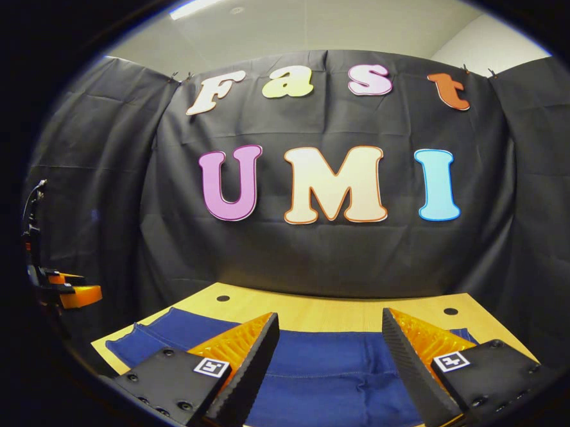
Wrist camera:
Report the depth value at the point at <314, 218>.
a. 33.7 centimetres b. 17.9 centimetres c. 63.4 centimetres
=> c
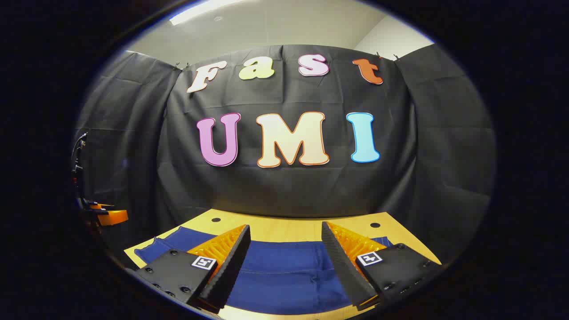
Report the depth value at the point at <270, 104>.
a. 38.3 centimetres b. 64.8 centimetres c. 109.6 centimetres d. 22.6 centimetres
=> b
